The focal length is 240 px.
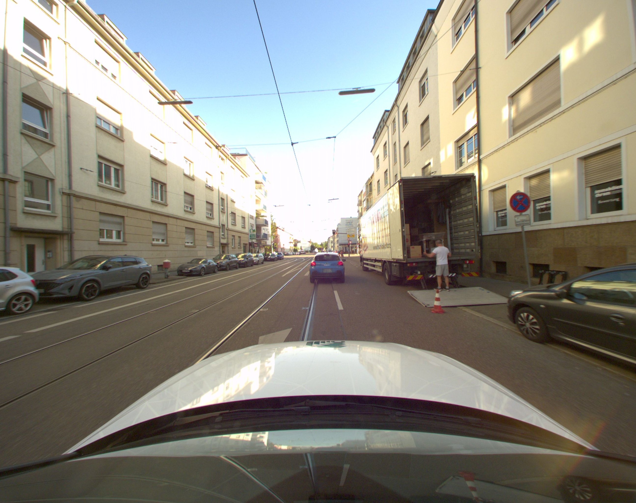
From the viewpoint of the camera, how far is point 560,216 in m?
7.38

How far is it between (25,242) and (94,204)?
148 inches

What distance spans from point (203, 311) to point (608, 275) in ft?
25.9

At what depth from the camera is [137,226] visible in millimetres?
16203

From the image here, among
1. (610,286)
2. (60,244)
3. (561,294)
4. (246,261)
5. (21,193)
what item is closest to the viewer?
(610,286)

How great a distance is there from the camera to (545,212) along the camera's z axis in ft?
26.7

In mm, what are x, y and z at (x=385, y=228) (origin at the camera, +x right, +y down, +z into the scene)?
(2759, -952, 10376)

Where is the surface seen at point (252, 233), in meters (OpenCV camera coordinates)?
(-12.00, -2.86, 41.03)

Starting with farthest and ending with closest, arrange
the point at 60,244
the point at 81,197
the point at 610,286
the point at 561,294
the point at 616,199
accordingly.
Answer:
the point at 81,197 > the point at 60,244 > the point at 616,199 > the point at 561,294 > the point at 610,286

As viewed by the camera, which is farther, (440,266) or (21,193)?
(21,193)

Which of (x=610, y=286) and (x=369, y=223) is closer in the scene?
(x=610, y=286)

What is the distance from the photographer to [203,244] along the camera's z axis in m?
25.2

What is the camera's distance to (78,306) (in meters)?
7.97

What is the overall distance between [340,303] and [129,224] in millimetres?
15939

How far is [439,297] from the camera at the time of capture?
23.8ft

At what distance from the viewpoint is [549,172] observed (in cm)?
775

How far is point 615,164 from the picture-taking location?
20.0 feet

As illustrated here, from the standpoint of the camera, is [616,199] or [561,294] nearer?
[561,294]

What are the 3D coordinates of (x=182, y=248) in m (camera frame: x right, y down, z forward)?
(-12.53, -0.13, 21.37)

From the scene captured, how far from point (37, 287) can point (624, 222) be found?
16.4 m

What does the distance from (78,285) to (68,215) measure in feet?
19.3

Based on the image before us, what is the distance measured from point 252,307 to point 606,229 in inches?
379

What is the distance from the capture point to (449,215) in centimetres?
981
